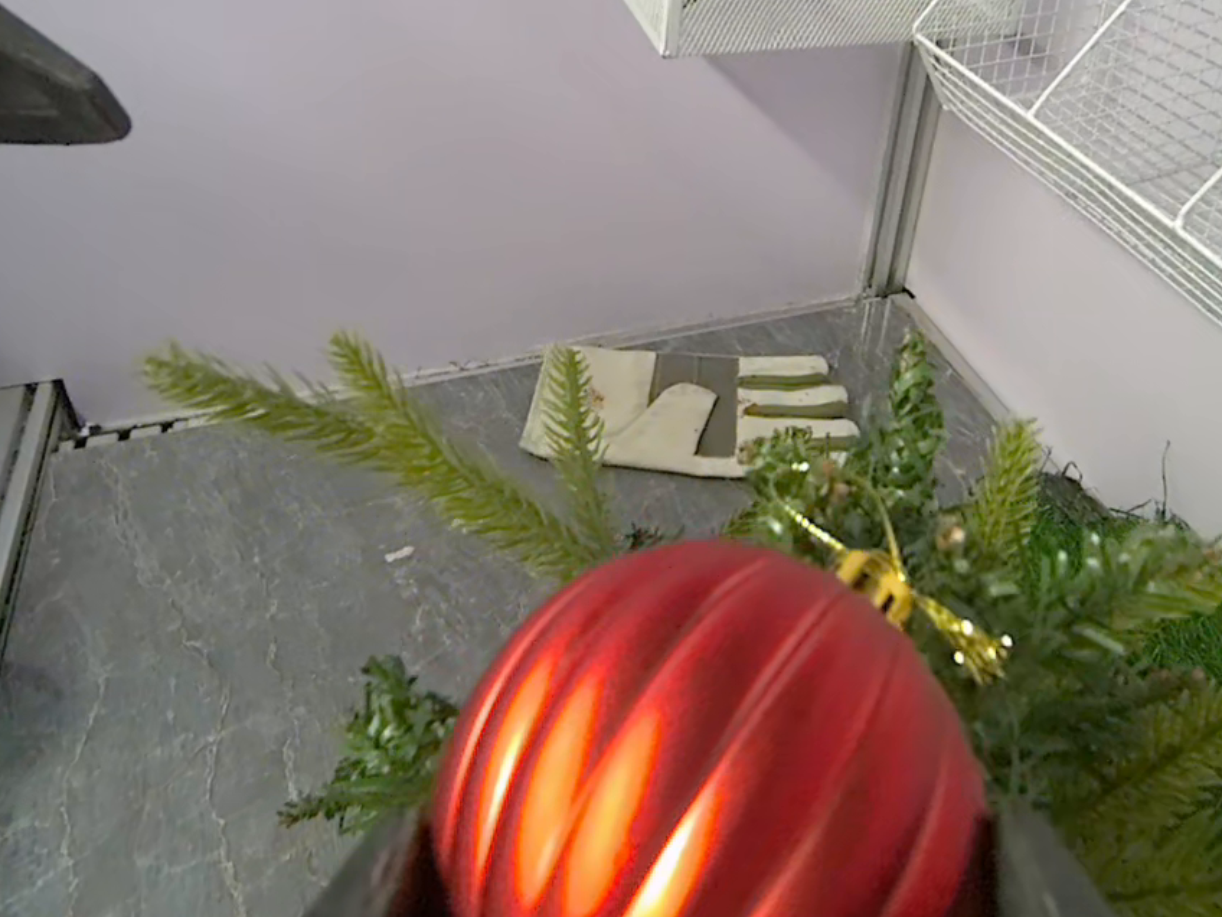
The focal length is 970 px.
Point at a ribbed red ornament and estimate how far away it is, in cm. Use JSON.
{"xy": [708, 793], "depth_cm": 7.7}
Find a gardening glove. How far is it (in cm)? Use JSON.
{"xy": [650, 391], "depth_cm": 78.3}
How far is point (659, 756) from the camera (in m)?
0.08
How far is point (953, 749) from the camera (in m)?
0.09
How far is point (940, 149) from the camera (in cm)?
84.2
